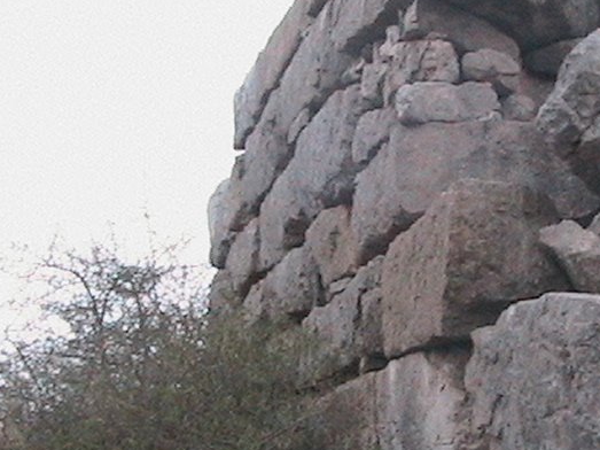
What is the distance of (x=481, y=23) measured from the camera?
4701 millimetres

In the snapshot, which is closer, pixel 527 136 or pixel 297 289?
pixel 527 136

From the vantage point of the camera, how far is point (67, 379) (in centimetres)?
486

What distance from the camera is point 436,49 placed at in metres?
4.56

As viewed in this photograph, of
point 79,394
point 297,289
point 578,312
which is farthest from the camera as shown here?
point 297,289

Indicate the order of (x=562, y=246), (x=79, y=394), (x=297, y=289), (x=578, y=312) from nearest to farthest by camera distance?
(x=578, y=312)
(x=562, y=246)
(x=79, y=394)
(x=297, y=289)

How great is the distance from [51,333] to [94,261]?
341 mm

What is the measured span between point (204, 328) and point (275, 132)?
1916 millimetres

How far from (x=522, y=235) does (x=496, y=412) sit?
0.60 metres

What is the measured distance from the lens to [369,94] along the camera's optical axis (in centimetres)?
504

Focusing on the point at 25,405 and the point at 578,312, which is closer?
the point at 578,312

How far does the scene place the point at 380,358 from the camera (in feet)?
15.9

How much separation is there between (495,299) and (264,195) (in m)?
3.01

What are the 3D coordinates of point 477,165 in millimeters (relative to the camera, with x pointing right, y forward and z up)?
(594, 4368, 198)

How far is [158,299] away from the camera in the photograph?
5.23m

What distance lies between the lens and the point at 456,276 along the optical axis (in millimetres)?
3933

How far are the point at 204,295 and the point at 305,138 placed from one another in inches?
33.1

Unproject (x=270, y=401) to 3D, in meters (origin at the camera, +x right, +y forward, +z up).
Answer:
(-0.10, 4.57, -0.61)

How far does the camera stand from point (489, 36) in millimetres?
4671

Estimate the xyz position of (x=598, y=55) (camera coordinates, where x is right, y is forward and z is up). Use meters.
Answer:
(0.93, 4.06, 0.53)

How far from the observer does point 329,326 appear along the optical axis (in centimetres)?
526

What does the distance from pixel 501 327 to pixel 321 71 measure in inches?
90.3

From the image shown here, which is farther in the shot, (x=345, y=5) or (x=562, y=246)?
(x=345, y=5)
